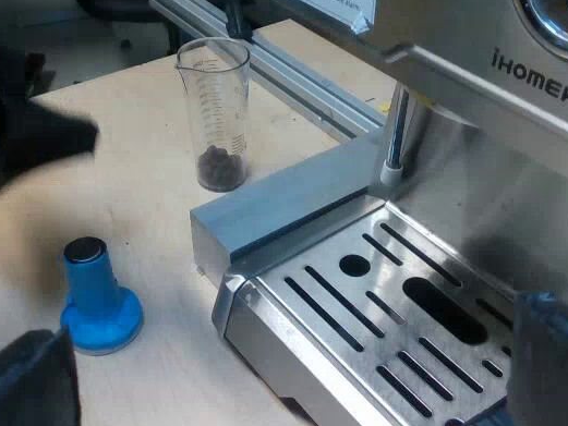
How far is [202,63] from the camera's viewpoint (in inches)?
19.95

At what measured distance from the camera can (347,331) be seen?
1.203ft

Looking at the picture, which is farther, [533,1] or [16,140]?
[16,140]

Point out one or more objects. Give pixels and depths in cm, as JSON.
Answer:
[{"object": "espresso machine", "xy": [487, 83], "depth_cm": 20.1}, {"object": "blue tamper", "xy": [95, 301], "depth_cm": 40.4}]

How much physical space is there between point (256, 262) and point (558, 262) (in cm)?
17.1

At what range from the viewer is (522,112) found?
0.196 metres

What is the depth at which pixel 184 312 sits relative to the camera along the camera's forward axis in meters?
0.447

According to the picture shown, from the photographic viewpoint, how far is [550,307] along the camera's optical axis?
100 millimetres

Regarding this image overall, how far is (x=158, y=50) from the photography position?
7.418 feet

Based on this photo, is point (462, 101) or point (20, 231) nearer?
point (462, 101)

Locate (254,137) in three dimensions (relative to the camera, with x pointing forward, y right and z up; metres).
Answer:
(0.600, -0.027, 0.068)

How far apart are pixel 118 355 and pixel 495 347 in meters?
0.226

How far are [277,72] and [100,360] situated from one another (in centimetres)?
33.4

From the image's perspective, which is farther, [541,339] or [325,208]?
[325,208]

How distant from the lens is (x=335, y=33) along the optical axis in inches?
9.80

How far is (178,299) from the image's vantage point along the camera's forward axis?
0.456m

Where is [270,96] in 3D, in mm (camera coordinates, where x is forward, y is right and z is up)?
(653, -13, 115)

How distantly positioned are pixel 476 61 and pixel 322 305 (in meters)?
0.207
